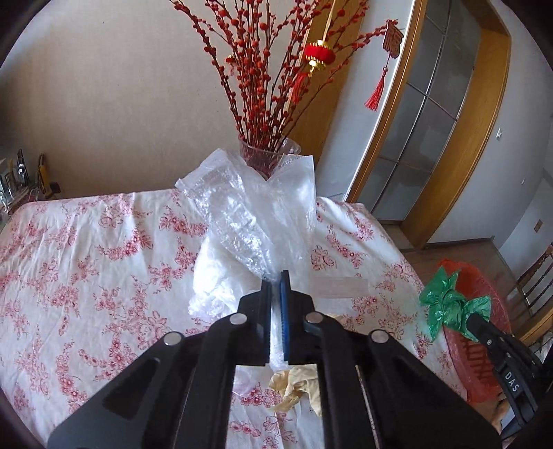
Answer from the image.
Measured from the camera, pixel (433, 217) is 52.1 in away.
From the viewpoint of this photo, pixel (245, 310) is 3.2 in away.
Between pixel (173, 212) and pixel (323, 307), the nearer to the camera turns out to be pixel (323, 307).
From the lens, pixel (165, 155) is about 25.1 in away.
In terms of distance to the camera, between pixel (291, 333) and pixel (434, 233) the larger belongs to pixel (434, 233).
